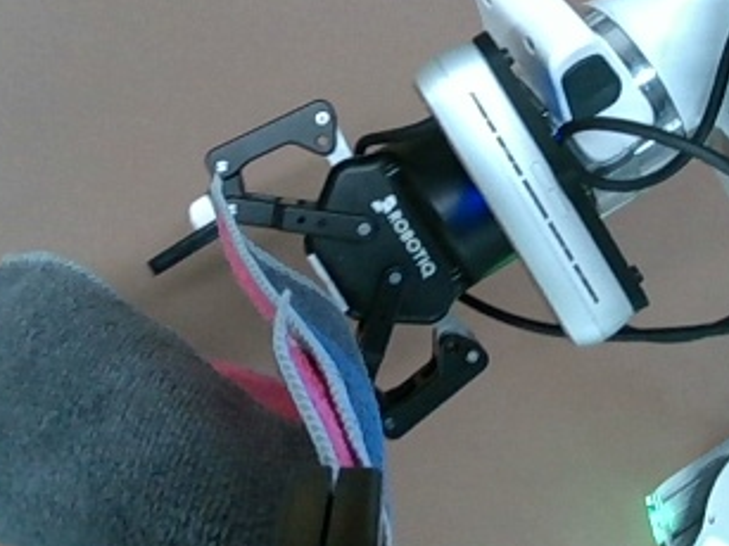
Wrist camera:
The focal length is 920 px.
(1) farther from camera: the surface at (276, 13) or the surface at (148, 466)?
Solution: the surface at (276, 13)
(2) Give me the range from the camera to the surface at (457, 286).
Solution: about 388 mm
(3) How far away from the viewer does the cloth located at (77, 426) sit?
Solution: about 203 mm
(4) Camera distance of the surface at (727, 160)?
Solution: about 341 mm
